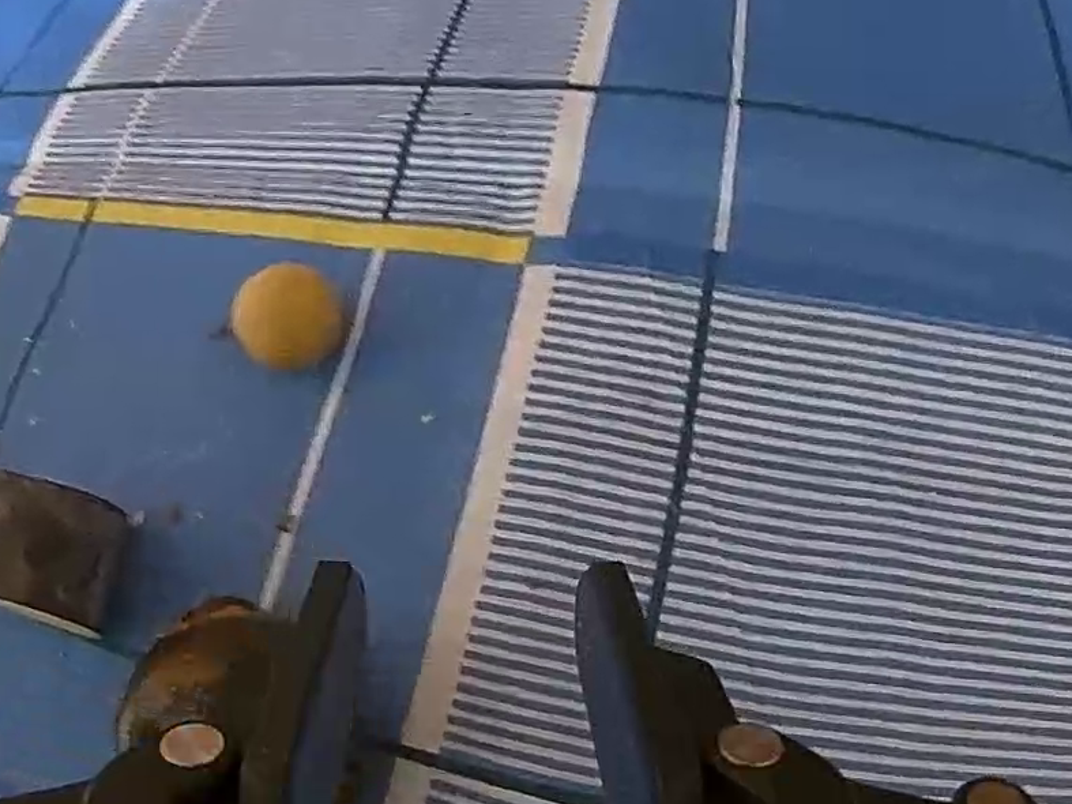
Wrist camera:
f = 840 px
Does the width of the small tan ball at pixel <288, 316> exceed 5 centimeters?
no

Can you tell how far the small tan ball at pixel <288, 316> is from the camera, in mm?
177 millimeters

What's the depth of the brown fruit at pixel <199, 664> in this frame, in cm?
13.7 centimeters

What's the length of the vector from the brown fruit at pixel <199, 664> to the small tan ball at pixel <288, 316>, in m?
0.076 meters

